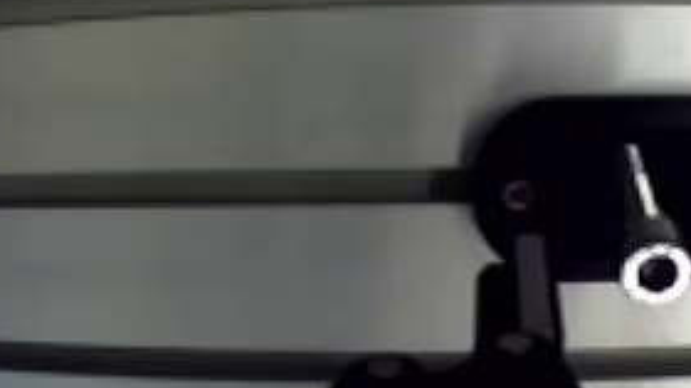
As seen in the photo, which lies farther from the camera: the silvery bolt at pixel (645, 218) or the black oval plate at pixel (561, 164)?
black oval plate

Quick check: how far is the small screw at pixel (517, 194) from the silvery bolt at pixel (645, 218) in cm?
4.5

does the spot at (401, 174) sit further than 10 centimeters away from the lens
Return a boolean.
True

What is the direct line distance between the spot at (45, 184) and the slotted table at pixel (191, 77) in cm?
5.7

